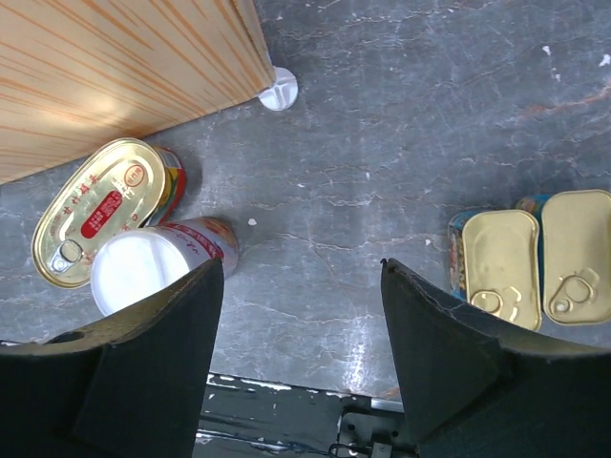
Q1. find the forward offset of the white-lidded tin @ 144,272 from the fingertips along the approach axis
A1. Around 40 millimeters

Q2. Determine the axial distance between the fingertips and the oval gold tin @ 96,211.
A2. Around 127 millimeters

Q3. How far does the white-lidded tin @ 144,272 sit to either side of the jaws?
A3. Left: 95 millimeters

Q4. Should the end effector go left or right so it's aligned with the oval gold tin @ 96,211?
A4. Left

